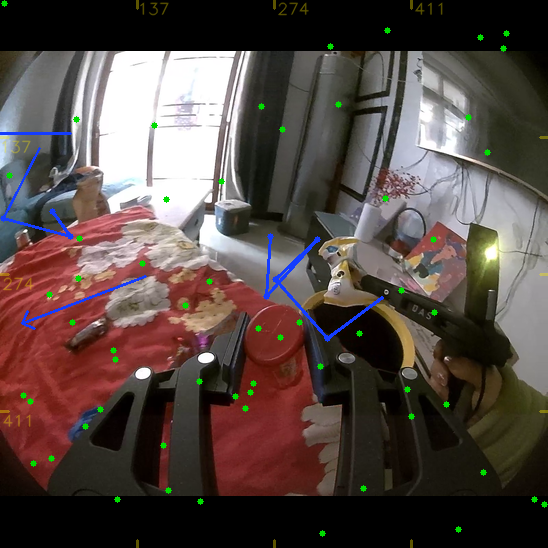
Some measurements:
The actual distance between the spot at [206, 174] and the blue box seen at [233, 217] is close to 3ft.
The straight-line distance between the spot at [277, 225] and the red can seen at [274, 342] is 7ft.
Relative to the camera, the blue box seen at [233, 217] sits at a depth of 6ft.
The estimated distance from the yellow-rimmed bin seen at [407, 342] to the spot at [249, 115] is 6ft.
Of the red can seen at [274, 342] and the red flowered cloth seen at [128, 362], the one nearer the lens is the red can.
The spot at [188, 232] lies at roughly 4ft from the camera.
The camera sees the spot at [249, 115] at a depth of 5ft.
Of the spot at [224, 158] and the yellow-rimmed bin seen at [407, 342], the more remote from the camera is the spot at [224, 158].
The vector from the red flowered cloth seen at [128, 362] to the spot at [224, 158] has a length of 7ft.
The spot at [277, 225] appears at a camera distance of 7ft.
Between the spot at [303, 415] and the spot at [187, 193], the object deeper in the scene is the spot at [187, 193].
